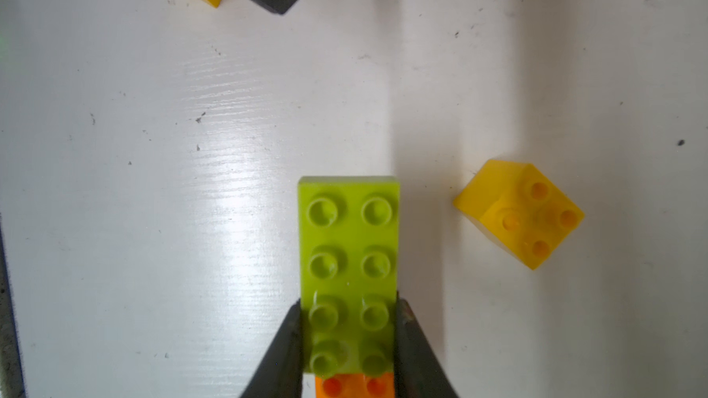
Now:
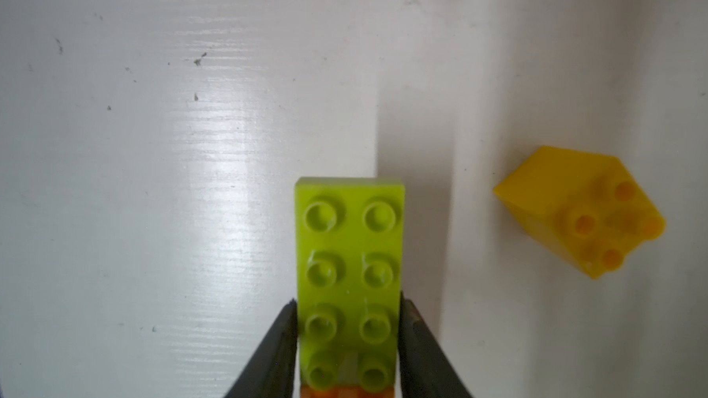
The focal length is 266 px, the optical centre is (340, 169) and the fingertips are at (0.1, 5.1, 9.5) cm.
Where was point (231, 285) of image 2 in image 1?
[232, 308]
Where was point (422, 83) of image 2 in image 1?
[380, 118]
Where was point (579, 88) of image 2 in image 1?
[512, 110]
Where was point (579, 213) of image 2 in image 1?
[512, 212]
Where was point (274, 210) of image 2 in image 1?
[266, 237]
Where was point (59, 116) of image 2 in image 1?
[90, 174]
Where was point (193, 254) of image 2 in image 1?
[198, 281]
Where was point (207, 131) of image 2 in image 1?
[208, 174]
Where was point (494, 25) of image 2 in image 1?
[432, 66]
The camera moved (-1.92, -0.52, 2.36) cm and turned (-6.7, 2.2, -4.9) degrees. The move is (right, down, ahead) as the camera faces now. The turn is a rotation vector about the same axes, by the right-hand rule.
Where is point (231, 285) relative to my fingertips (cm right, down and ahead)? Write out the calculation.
Same point in image 1: (232, 308)
Lens distortion: small, but non-square pixels can throw off triangulation
Depth by eye ≈ 14.7 cm
Right of the camera ≈ -6.0 cm
Down from the camera ≈ 6.0 cm
From the fingertips = (right, down, depth) - fingertips = (-6.0, 6.0, 14.7) - (0.1, 5.1, 9.5) = (-6.1, 0.9, 5.2) cm
Between the fingers? no
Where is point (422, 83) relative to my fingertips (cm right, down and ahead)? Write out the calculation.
Same point in image 1: (380, 118)
Lens distortion: small
With the camera's turn undone = (380, 118) rotated by (6.7, -2.2, 4.9) degrees = (376, 89)
Parallax in x = 376 - 422 = -46 px
Pixels from centre = 376 - 340 = 36 px
Depth = (focal length * move right - pixels from centre * move ahead) / parallax = (266 * (-1.92) - 36 * 2.36) / (-46) = (-510.72 - 84.96) / (-46) = -595.68 / (-46) = 12.9 cm
Right of the camera ≈ 4.0 cm
Down from the camera ≈ -3.9 cm
From the fingertips = (right, down, depth) - fingertips = (4.0, -3.9, 12.9) - (0.1, 5.1, 9.5) = (3.9, -9.0, 3.4) cm
Between the fingers? no
